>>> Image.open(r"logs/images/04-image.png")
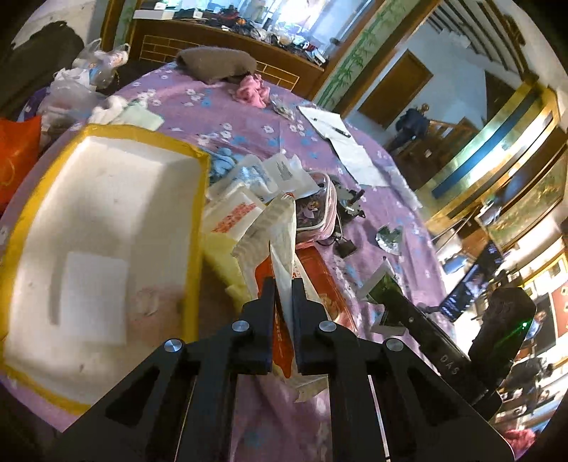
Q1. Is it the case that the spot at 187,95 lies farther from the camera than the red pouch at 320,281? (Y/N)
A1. Y.

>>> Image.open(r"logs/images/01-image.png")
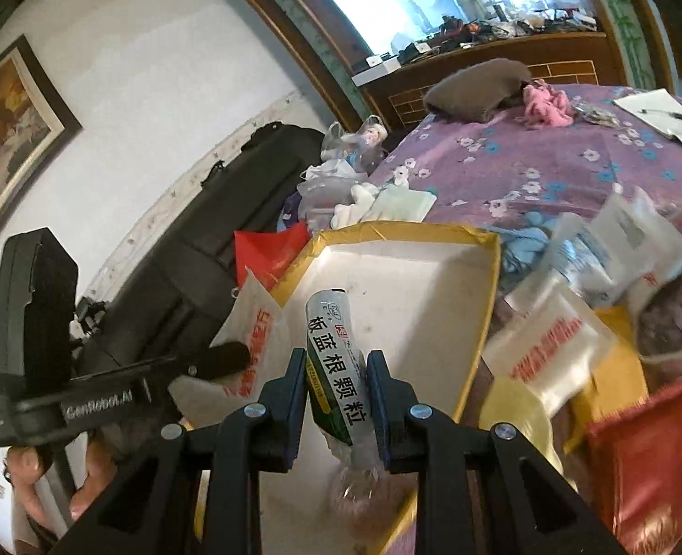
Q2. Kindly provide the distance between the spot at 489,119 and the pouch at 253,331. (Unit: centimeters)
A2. 49.6 cm.

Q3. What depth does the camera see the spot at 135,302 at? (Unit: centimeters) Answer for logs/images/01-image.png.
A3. 90.4 cm.

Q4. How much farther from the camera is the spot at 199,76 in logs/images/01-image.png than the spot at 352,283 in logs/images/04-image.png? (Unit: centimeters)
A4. 76.3 cm.

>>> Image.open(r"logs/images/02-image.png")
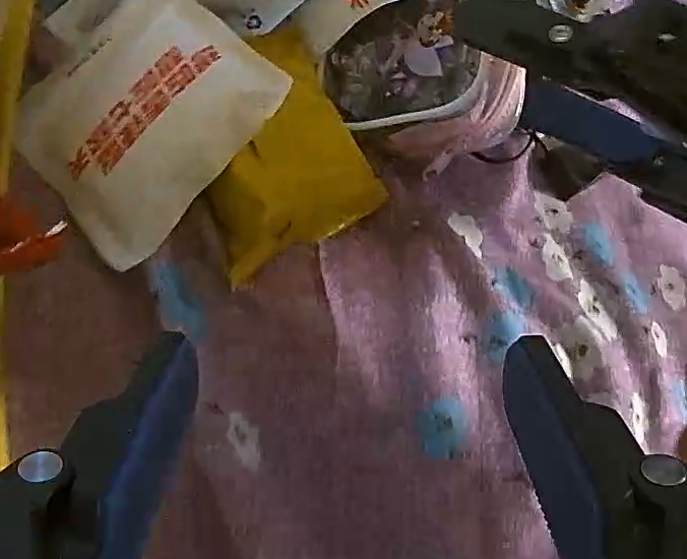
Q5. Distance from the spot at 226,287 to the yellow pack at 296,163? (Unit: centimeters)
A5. 4.3 cm.

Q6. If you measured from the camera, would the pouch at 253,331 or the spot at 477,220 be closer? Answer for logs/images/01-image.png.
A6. The pouch at 253,331.

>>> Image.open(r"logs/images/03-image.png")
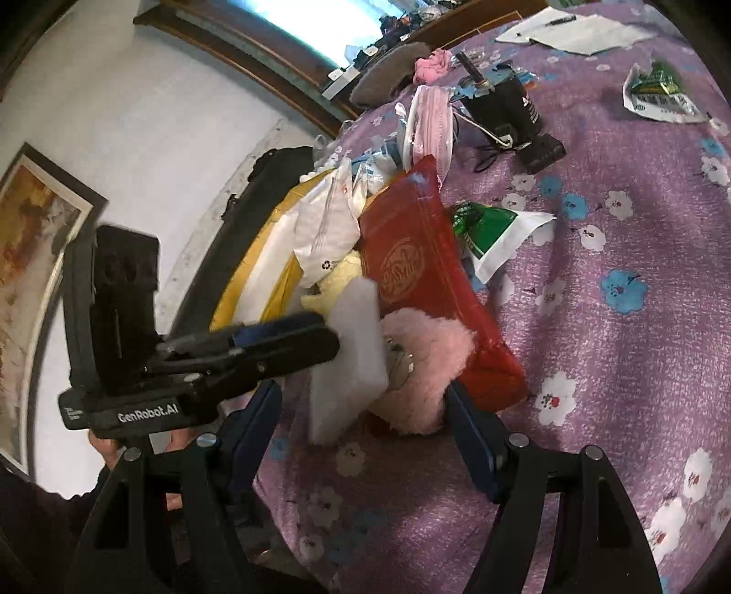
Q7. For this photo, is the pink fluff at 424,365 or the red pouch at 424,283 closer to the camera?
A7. The pink fluff.

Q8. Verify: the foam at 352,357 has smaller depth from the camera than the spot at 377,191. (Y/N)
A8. Y.

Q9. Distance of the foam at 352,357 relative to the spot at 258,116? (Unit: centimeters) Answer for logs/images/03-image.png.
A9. 198.6 cm.

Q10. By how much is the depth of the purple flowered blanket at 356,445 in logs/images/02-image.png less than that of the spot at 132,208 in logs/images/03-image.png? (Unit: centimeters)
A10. 88.9 cm.

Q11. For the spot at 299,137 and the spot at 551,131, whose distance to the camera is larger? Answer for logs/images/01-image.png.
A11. The spot at 299,137.

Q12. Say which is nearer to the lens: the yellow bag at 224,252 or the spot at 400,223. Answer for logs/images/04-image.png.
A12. The yellow bag at 224,252.

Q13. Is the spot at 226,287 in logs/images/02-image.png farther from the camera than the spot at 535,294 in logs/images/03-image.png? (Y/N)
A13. Y.

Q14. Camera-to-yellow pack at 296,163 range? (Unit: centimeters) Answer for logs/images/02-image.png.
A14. 18.8 cm.

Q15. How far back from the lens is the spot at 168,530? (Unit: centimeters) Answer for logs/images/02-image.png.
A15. 16.0 cm.

